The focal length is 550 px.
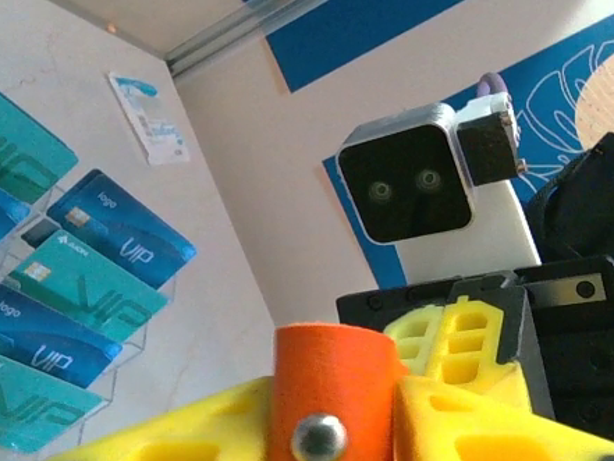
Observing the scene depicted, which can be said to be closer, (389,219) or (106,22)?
(389,219)

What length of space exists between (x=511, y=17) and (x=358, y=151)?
2.045 feet

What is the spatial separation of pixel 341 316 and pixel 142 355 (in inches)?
11.09

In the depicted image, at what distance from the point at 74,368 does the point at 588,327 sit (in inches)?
10.15

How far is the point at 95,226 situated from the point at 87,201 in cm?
1.7

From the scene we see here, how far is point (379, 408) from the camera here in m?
0.071

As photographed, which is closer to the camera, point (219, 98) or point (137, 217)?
point (137, 217)

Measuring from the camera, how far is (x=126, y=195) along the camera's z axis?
1.001 ft

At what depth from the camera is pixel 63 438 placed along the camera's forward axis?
34.6 cm

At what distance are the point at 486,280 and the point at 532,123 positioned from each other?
587 mm

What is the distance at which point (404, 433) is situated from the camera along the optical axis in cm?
7.7

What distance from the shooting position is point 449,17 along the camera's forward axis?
0.724m

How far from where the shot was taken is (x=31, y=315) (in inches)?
11.03

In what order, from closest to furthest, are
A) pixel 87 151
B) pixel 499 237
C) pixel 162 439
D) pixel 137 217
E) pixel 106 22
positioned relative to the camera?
pixel 162 439
pixel 499 237
pixel 137 217
pixel 87 151
pixel 106 22

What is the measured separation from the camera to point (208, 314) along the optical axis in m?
0.567

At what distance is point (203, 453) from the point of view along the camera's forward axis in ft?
0.235

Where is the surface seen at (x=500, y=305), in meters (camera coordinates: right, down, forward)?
(0.058, 0.023, 0.164)

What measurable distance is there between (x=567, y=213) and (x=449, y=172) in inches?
3.60

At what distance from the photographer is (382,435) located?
70 mm

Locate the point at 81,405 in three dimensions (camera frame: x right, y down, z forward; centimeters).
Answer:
(-12.4, 9.6, 31.0)

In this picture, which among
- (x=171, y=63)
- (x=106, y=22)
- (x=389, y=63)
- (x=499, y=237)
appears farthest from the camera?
(x=171, y=63)

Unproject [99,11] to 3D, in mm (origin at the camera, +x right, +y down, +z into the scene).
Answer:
(-249, -263, 651)

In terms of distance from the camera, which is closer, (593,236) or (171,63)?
(593,236)
